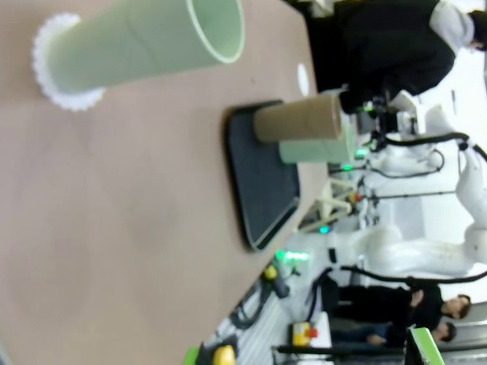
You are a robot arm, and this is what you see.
Query: What's the minimum gripper opening that fits around the brown cup at 308,119?
Result: 2.4 inches
Query: quick check: the brown cup at 308,119 or the mint cup at 182,24 closer to cam?
Result: The mint cup
